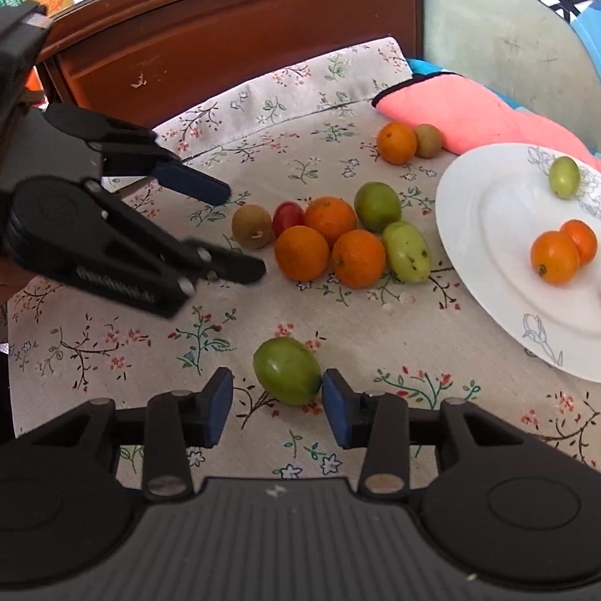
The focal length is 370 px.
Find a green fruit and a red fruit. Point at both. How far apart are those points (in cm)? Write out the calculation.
Green fruit: at (288, 371), depth: about 14.2 cm
Red fruit: at (288, 216), depth: about 22.9 cm
Gap across the image: about 7.8 cm
Depth gap = 22.9 - 14.2 = 8.7 cm
Straight-line distance = sqrt(gap across the image^2 + depth gap^2) = sqrt(7.8^2 + 8.7^2) = 11.7 cm
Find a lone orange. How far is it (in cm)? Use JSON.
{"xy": [397, 142], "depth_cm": 25.5}
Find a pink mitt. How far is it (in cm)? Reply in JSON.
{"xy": [454, 110], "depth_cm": 26.8}
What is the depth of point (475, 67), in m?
0.36
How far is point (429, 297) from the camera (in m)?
0.19
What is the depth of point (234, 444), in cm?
16.7
